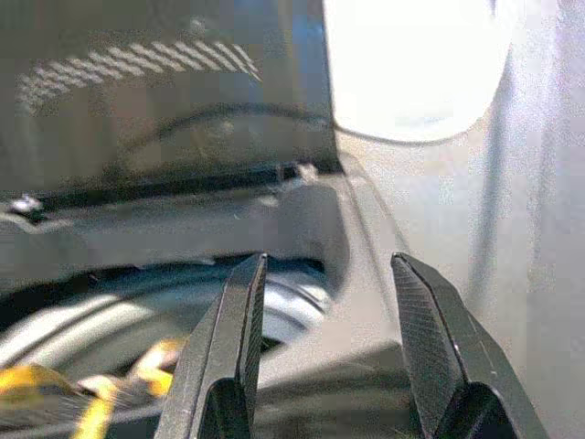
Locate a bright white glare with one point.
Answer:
(411,64)

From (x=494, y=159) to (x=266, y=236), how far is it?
33.9 cm

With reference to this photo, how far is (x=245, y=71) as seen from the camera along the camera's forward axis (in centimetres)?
37.8

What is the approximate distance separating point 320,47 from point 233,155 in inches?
5.70

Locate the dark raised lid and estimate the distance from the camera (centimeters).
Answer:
[155,92], 39.4 centimeters

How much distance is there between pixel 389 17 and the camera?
355 mm

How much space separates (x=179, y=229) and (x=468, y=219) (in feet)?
1.332

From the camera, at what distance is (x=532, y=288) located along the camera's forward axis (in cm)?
60.1

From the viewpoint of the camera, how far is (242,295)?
8.6 centimetres

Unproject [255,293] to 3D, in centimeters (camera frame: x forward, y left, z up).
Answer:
(8.9, 0.9, -1.9)

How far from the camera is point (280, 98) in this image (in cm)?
38.5

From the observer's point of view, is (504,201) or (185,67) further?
(504,201)

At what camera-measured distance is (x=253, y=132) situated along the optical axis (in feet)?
1.322

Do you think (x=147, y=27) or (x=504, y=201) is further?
(x=504, y=201)

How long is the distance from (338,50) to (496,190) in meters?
0.330

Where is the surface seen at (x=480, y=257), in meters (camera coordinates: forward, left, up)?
(0.572, -0.290, -0.066)

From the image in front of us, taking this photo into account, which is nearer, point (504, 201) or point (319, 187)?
point (319, 187)

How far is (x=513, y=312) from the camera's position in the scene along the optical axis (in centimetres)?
61.4

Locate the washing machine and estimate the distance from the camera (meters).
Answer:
(311, 229), 0.398 meters

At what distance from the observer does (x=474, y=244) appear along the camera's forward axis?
0.562 metres
